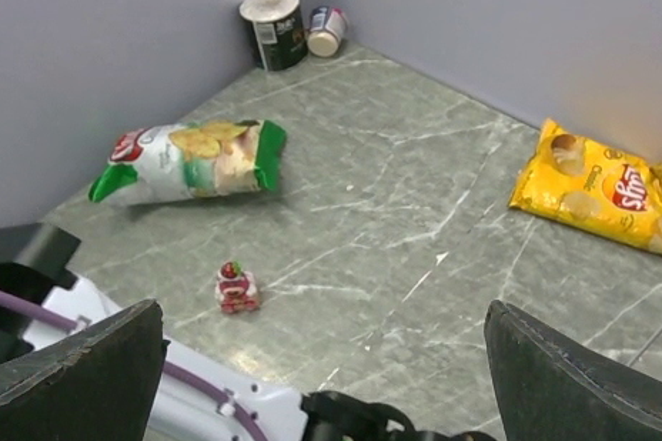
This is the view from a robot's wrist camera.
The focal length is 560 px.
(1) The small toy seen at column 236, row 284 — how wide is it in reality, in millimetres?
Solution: Around 49 mm, I'd say.
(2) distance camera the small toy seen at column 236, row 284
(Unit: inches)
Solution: Close to 27.0 in.
